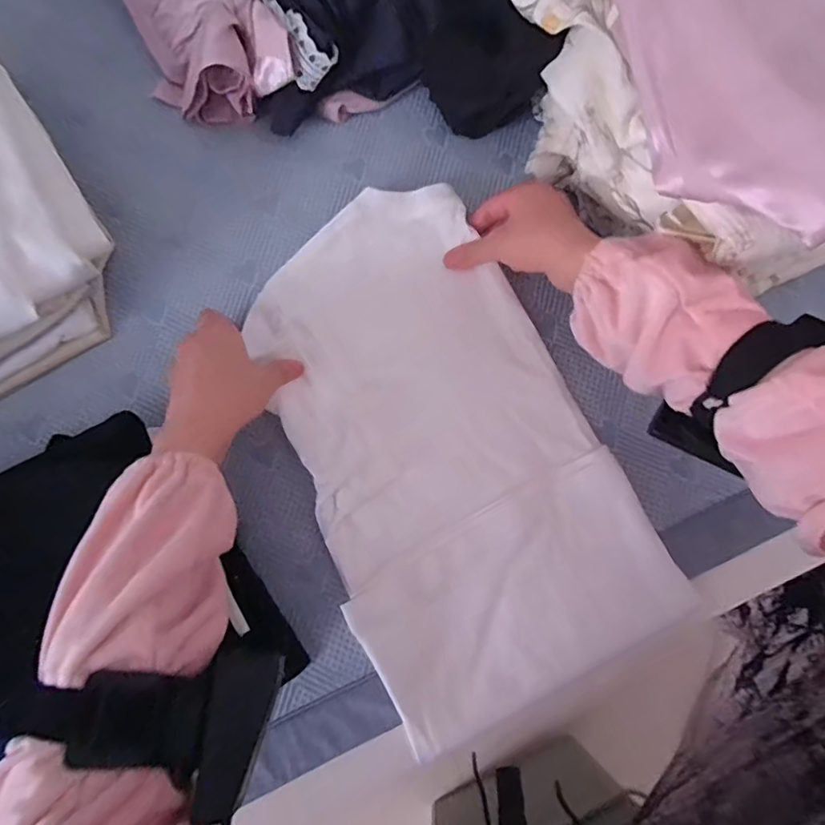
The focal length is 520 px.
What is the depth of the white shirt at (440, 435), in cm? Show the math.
Endpoints: (309, 238), (568, 683)
True span ≈ 39.2 cm
Span in pixels = √((568 − 309)² + (683 − 238)²) = 515 px
Distance = focal length × true span / span in pixels = 520 × 39.2 / 515 = 39.6 cm
